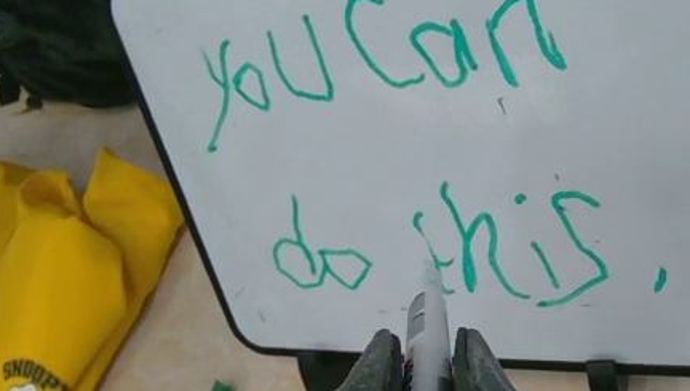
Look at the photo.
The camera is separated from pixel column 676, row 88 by 0.237 m.
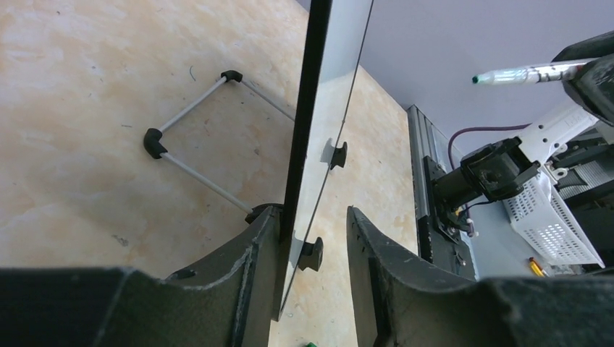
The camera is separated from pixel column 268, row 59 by 0.431 m.
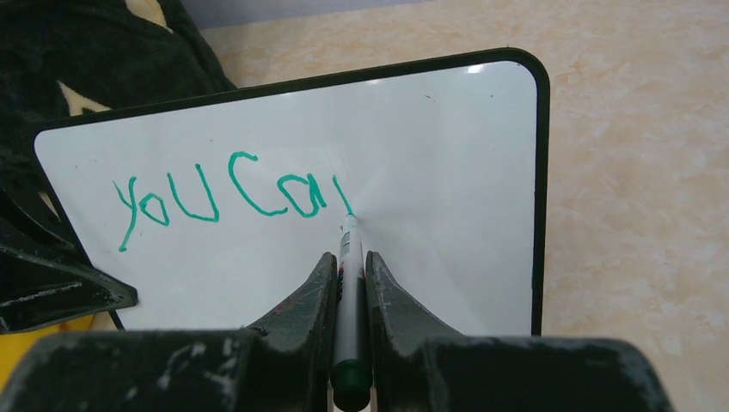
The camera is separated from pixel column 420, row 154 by 0.189 m.
